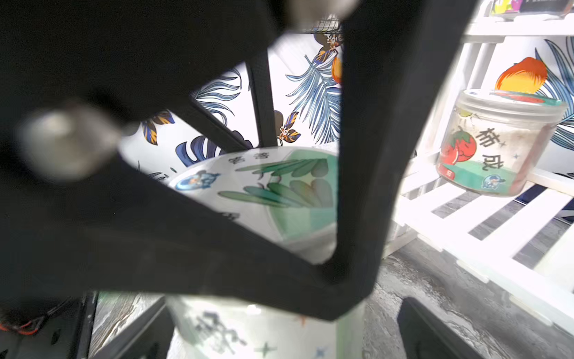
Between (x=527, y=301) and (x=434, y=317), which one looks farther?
(x=527, y=301)

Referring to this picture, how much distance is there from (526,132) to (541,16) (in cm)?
8.7

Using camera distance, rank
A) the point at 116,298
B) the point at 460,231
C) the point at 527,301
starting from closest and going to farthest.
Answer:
1. the point at 527,301
2. the point at 460,231
3. the point at 116,298

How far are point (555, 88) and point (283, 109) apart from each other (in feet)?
1.83

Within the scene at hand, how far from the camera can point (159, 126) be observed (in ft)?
1.75

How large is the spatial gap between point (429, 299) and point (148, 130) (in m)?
0.59

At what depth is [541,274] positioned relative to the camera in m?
0.16

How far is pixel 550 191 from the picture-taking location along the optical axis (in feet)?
0.82

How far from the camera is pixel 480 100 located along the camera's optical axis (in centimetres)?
22.3

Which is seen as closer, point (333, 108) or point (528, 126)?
point (528, 126)

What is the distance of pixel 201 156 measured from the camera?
602 millimetres

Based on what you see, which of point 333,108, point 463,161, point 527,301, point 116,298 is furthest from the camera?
point 333,108

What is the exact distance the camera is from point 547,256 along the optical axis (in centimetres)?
17.8

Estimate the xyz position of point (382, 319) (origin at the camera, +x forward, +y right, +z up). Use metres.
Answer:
(0.270, 0.110, -0.150)

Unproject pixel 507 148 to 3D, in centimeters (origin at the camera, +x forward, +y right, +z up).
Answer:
(22.0, 21.0, 2.8)

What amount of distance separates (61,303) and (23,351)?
4.6 cm

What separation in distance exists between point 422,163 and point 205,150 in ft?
1.62

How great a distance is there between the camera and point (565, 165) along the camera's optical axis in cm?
43.6

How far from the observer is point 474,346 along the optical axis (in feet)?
0.81

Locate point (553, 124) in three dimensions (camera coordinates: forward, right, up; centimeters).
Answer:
(20.7, 24.0, 4.6)

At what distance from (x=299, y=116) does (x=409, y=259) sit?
1.539 feet

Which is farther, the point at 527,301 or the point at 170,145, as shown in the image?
the point at 170,145

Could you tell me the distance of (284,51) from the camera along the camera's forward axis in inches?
23.43
